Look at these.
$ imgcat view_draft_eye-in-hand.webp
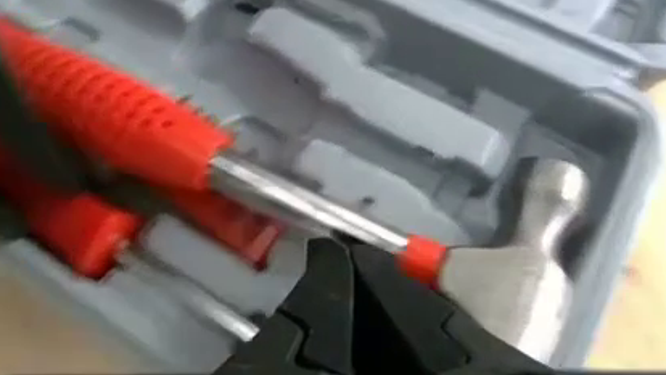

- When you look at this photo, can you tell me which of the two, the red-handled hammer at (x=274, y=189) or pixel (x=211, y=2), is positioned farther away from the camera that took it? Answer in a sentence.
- Given the red-handled hammer at (x=274, y=189) and pixel (x=211, y=2), the farther one from the lens is pixel (x=211, y=2).
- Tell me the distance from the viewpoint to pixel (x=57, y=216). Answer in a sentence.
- The camera is separated from pixel (x=57, y=216) by 0.13 metres.
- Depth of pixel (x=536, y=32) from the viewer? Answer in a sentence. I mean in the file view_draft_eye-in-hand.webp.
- The range from the camera to pixel (x=536, y=32) is 0.14 metres.
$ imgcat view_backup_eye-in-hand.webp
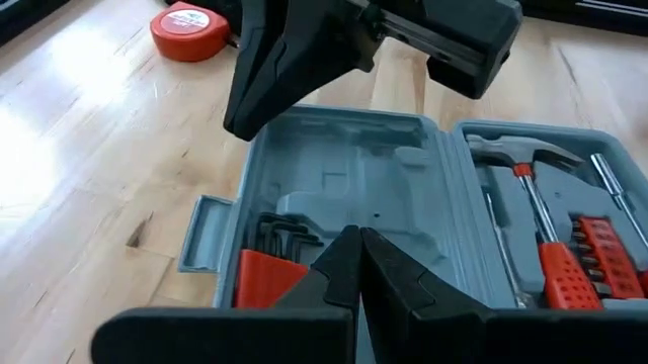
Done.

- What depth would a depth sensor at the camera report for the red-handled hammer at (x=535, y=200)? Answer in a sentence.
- The z-distance from the camera to the red-handled hammer at (x=535, y=200) is 0.20 metres.
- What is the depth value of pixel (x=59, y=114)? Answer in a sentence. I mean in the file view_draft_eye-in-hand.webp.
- Pixel (x=59, y=114) sits 0.13 metres from the camera.
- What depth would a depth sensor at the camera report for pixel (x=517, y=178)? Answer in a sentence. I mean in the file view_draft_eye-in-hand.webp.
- Pixel (x=517, y=178) has a depth from the camera of 0.13 metres.
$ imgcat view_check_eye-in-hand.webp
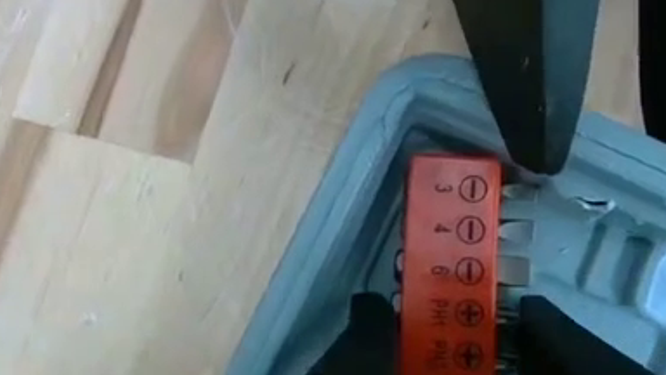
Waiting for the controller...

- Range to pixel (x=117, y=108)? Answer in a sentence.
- From the look of it, pixel (x=117, y=108) is 0.13 metres from the camera.
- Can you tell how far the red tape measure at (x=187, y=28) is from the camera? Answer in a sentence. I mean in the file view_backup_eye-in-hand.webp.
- The camera depth at the red tape measure at (x=187, y=28) is 0.28 metres.
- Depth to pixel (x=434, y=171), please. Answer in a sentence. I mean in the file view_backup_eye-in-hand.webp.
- The camera is separated from pixel (x=434, y=171) by 0.21 metres.
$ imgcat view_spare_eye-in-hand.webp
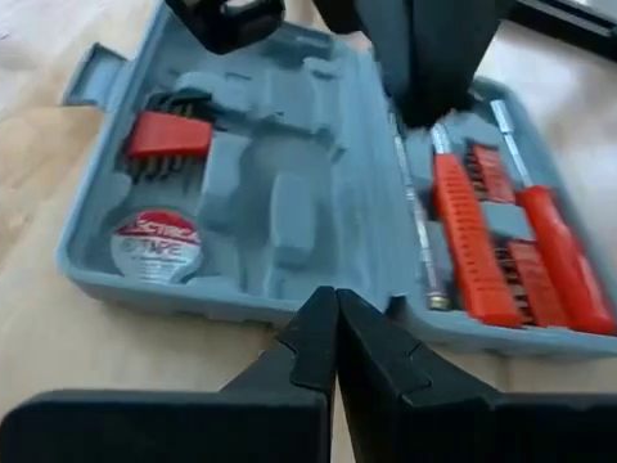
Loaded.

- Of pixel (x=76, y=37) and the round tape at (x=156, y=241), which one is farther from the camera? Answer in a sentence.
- Comparing how far the round tape at (x=156, y=241) and pixel (x=76, y=37) are from the camera, the farther is pixel (x=76, y=37).
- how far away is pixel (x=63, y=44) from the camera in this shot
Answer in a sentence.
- Pixel (x=63, y=44) appears at a camera distance of 0.23 metres.
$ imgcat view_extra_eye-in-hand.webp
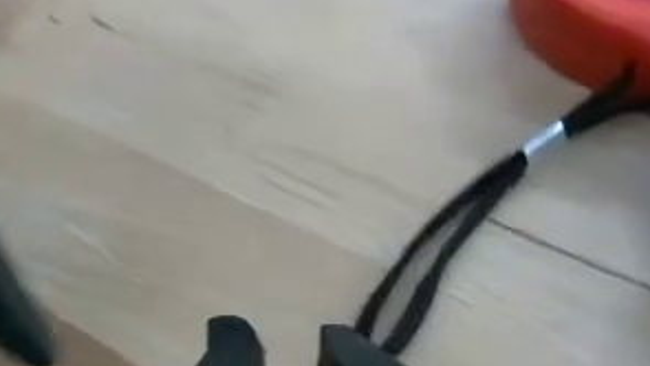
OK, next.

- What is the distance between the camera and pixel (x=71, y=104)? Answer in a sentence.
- The distance from the camera to pixel (x=71, y=104) is 0.18 metres.
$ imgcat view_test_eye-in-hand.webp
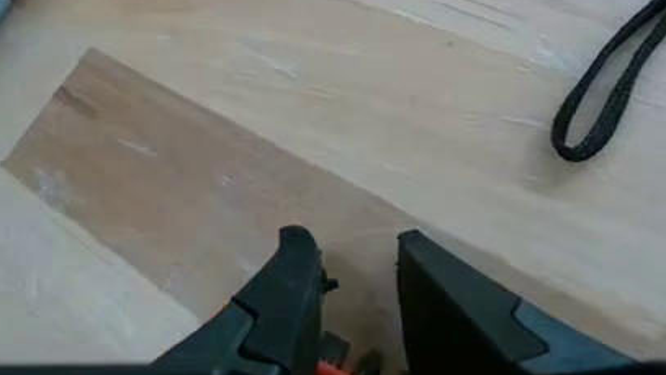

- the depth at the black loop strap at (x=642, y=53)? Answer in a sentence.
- The black loop strap at (x=642, y=53) appears at a camera distance of 0.11 metres.
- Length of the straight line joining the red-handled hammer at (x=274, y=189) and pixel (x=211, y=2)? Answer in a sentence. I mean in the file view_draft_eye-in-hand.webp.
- The distance separating the red-handled hammer at (x=274, y=189) and pixel (x=211, y=2) is roughly 0.07 metres.
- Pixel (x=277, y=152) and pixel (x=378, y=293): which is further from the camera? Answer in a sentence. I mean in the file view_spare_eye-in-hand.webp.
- Of pixel (x=277, y=152) and pixel (x=378, y=293), the more remote from the camera is pixel (x=277, y=152).
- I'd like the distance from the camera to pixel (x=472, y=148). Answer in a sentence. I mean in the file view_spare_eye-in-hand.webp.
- The depth of pixel (x=472, y=148) is 0.24 metres.
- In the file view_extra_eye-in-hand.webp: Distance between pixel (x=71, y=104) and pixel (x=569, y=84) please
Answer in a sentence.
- The vector from pixel (x=71, y=104) to pixel (x=569, y=84) has a length of 0.12 metres.
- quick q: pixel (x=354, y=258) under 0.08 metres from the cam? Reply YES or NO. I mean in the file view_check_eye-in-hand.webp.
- NO.
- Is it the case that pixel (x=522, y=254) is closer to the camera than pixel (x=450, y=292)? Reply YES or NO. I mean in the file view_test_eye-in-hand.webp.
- NO.
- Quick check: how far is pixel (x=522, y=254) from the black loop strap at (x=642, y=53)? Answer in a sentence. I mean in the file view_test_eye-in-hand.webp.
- Measured in 3D, the distance from pixel (x=522, y=254) to the black loop strap at (x=642, y=53) is 0.05 metres.
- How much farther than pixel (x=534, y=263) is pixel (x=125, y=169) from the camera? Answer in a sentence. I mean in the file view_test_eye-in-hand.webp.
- Depth-wise, pixel (x=125, y=169) exceeds pixel (x=534, y=263) by 0.03 metres.
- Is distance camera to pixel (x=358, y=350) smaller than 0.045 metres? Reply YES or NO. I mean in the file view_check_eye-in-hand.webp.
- NO.
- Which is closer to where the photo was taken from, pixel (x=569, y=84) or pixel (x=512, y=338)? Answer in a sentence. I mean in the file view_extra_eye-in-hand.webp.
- Depth-wise, of pixel (x=569, y=84) and pixel (x=512, y=338), the nearer is pixel (x=512, y=338).
